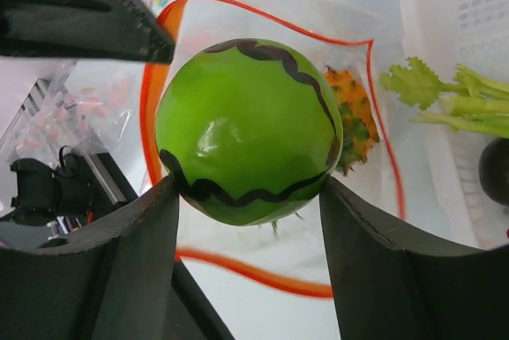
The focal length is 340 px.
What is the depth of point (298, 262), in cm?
41.2
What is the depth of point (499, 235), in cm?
30.3
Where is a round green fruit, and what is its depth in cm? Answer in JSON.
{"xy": [248, 132], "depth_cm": 12.5}
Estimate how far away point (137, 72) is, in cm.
58.4
